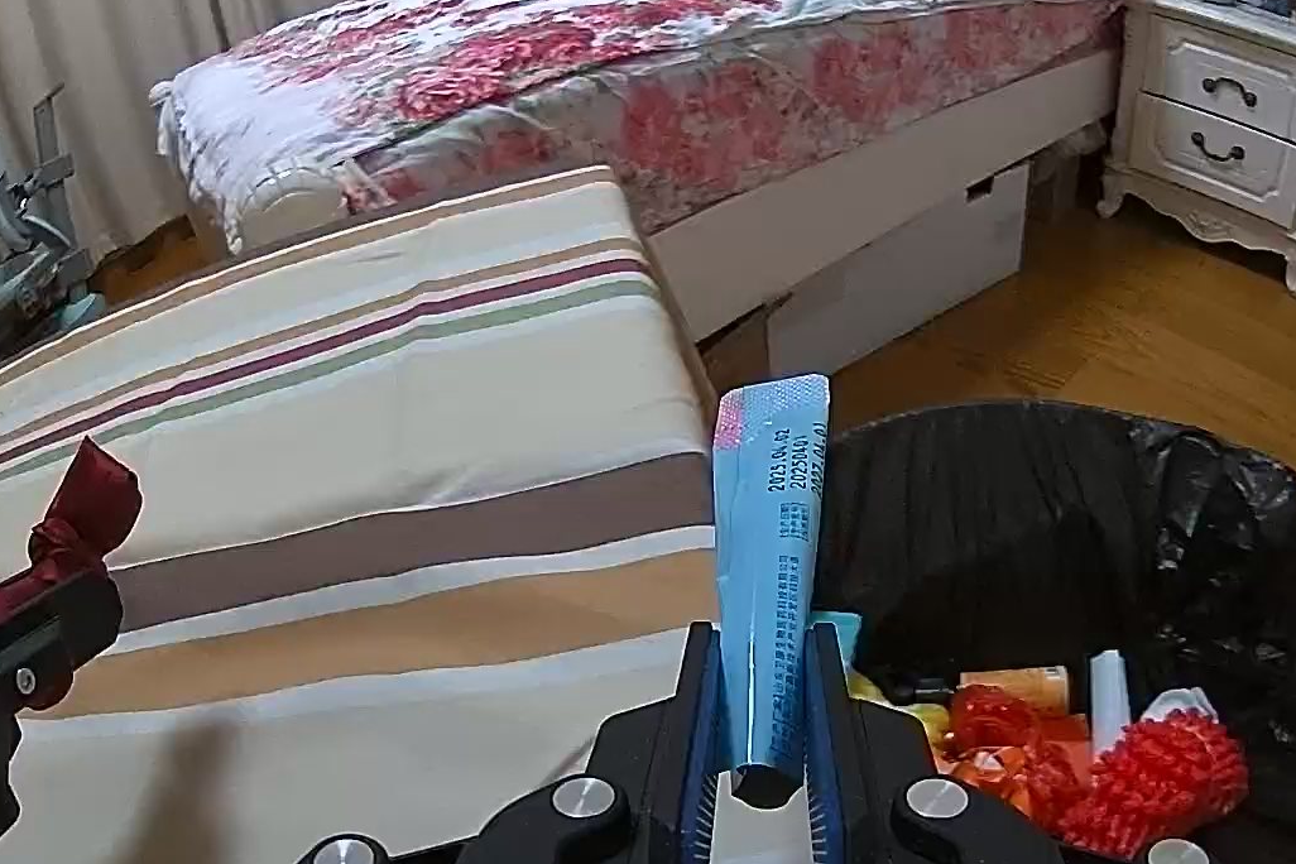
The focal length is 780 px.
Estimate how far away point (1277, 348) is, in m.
1.267
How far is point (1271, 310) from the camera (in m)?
1.361
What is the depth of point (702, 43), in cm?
73.8
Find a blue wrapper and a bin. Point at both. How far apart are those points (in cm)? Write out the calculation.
Blue wrapper: pixel (772, 557), depth ≈ 12.8 cm
Bin: pixel (1285, 527), depth ≈ 26.8 cm
Gap in the image plane ≈ 21.3 cm
Depth gap = 26.8 - 12.8 = 14.0 cm
Distance = √(gap in the image plane² + depth gap²) = √(21.3² + 14.0²) = 25.5 cm
